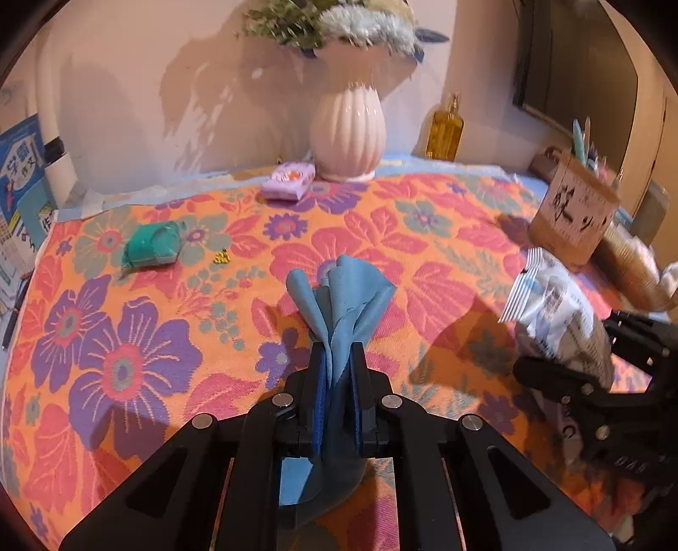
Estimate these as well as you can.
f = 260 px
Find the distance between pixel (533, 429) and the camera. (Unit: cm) 11 cm
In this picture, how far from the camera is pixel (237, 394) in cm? 12 cm
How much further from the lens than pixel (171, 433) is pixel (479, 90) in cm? 24 cm
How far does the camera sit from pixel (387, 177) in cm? 31 cm
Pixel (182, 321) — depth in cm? 15 cm
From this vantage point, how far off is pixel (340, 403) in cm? 10 cm
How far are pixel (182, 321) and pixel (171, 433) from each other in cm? 7 cm
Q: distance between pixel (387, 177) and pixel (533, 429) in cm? 31 cm
